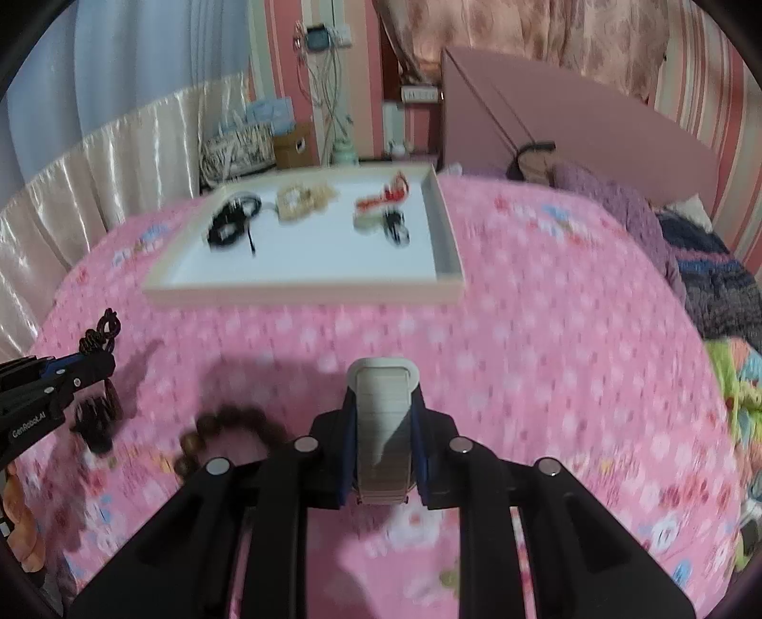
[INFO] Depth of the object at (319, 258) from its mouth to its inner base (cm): 3.1 cm
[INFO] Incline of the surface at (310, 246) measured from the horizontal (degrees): 1°
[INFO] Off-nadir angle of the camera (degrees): 41°
